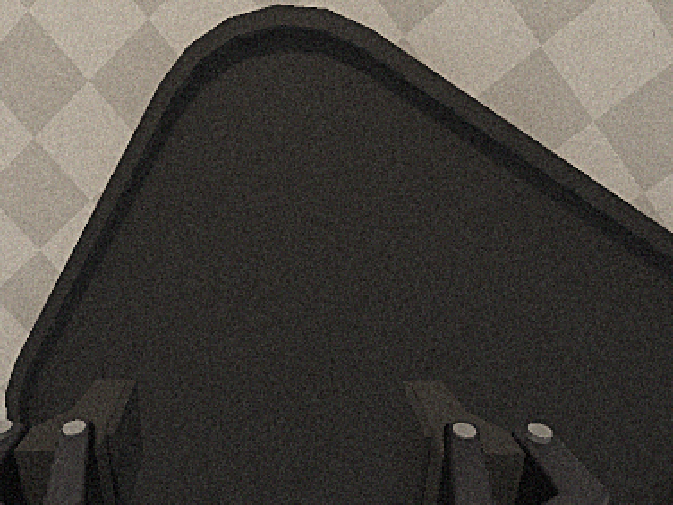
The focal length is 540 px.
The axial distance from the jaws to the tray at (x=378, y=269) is 8cm.
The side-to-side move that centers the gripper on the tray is 4cm to the right.
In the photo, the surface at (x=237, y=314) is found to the left of the gripper.
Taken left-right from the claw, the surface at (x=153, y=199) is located 4cm to the left.
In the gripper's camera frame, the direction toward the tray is up.
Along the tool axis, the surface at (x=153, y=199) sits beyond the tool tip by 9cm.
